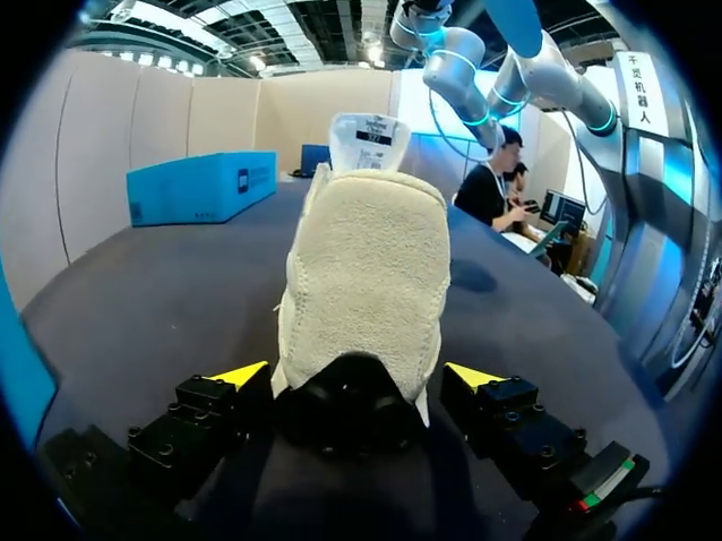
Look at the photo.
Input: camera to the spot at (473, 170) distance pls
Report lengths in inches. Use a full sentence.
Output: The spot at (473, 170) has a depth from the camera of 47.8 inches.
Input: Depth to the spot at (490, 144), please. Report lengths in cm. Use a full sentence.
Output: In this image, the depth of the spot at (490, 144) is roughly 61.3 centimetres.
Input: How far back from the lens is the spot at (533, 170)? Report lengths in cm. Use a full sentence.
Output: The depth of the spot at (533, 170) is 184.6 centimetres.
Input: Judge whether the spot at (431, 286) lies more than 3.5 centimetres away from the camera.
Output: yes
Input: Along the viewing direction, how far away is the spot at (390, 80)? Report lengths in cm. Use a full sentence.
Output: The distance from the camera to the spot at (390, 80) is 178.6 centimetres.
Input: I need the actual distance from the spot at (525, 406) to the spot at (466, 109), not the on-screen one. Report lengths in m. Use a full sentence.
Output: The segment joining the spot at (525, 406) and the spot at (466, 109) has a length of 0.613 metres.
